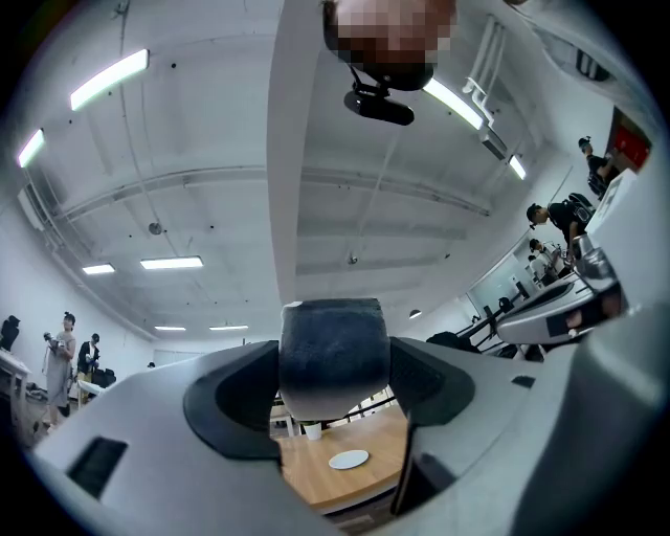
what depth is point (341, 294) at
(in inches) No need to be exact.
221 in

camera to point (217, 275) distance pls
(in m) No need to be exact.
3.53 m

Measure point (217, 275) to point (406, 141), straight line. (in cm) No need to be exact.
494 cm

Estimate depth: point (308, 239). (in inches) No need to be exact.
126 in

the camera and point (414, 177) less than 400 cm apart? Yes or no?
yes

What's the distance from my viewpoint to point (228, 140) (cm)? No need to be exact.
142 cm

